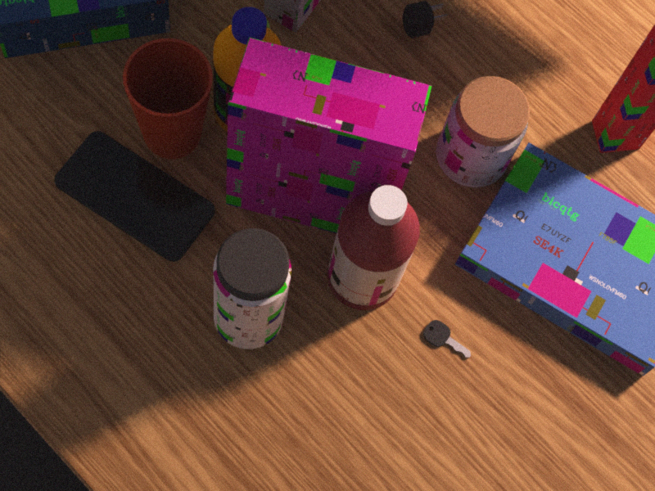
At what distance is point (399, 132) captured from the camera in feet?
3.04

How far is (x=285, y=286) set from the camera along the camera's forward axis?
0.95 meters

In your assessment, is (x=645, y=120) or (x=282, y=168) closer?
(x=282, y=168)

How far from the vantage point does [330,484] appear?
102.6cm

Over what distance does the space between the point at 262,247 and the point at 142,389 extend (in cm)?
19.7

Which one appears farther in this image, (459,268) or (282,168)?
(459,268)

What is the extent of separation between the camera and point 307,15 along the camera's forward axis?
119.1 cm

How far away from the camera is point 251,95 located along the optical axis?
0.93 meters

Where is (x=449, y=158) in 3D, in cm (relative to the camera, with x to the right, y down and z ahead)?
(11.6, -8.3, 111.2)

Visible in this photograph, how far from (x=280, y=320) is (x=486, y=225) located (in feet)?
0.72

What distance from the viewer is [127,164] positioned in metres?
1.11

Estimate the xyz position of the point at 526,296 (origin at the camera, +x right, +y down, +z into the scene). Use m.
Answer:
(0.185, 0.048, 1.083)

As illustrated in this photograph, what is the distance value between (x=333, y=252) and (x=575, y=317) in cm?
23.3

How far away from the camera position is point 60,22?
1.11 m

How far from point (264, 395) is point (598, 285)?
326 mm

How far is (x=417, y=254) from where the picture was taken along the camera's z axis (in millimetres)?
1112
